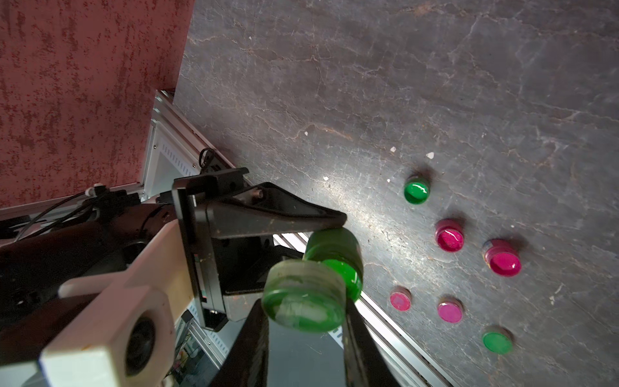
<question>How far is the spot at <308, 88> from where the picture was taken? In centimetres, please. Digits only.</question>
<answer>35.5</answer>
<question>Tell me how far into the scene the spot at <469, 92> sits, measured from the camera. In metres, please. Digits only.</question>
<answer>0.262</answer>
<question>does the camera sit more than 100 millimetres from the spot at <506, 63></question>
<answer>Yes</answer>
